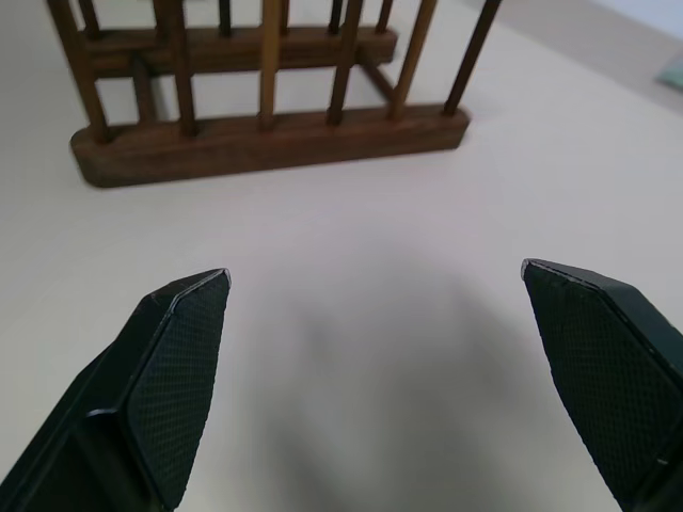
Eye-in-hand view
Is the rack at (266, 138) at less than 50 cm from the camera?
Yes.
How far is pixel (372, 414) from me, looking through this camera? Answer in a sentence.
The camera's distance to pixel (372, 414) comes out to 13.9 cm.
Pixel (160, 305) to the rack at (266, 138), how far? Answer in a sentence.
The Euclidean distance from pixel (160, 305) to the rack at (266, 138) measures 14.9 cm.
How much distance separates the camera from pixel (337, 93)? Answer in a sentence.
Pixel (337, 93) lies at roughly 21.1 cm from the camera.
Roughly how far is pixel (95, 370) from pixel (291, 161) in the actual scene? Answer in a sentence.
The distance from pixel (95, 370) to pixel (291, 161) is 17.1 cm.
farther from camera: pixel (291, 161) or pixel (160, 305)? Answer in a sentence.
Ranking pixel (291, 161) and pixel (160, 305) by depth, the farther comes out as pixel (291, 161).
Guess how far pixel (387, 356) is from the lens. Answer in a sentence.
Pixel (387, 356) lies at roughly 15.1 cm from the camera.
